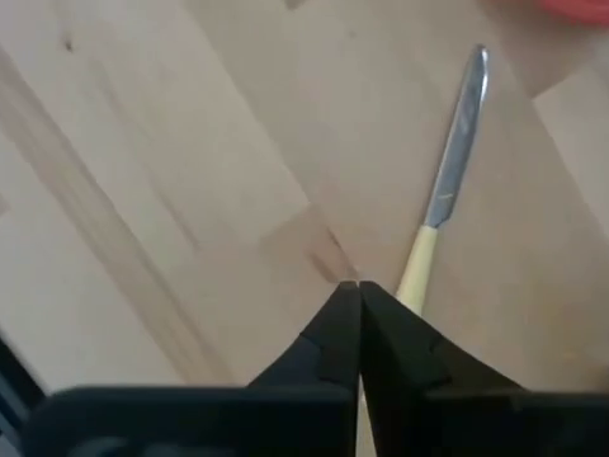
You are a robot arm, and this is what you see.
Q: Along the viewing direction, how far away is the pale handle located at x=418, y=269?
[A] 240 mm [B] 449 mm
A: A
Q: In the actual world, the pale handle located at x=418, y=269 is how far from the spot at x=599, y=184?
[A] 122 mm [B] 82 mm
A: A
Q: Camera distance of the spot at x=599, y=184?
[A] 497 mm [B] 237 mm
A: B
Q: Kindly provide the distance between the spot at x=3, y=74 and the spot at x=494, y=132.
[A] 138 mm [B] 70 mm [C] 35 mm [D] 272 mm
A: D
